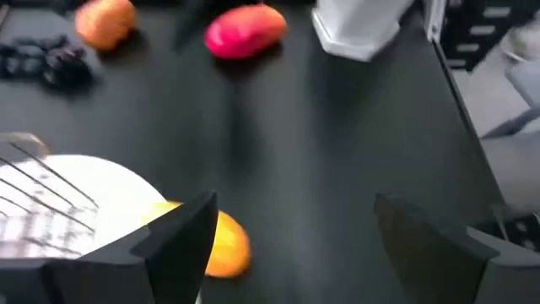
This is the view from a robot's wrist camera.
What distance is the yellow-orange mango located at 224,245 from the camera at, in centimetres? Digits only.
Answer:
25.9
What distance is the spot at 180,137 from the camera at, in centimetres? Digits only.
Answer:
35.9
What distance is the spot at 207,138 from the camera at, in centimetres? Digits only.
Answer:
35.9
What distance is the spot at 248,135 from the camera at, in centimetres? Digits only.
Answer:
36.1
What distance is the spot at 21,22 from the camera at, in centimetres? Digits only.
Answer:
44.5
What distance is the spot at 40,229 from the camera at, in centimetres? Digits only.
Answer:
30.7
